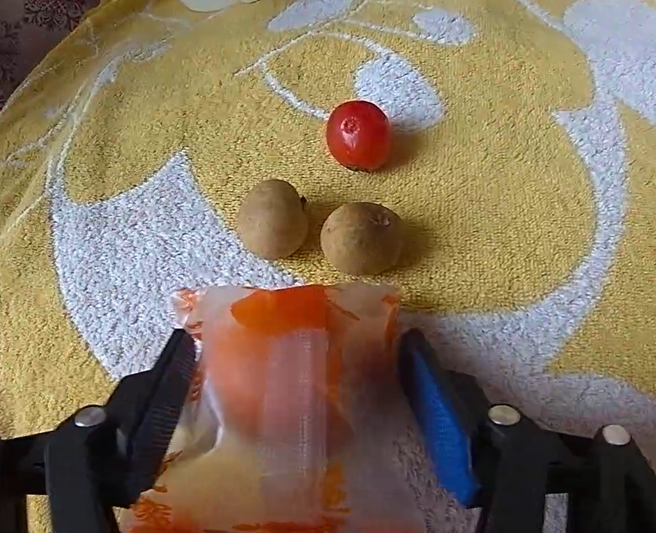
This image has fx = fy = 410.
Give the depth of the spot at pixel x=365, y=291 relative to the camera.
0.114 m.
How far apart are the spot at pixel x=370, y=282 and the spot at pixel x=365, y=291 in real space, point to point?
0.028 m.
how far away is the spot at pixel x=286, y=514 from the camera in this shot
0.079 m.
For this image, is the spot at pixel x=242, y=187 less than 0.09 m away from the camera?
No.
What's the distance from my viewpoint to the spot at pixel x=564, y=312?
0.122 m.
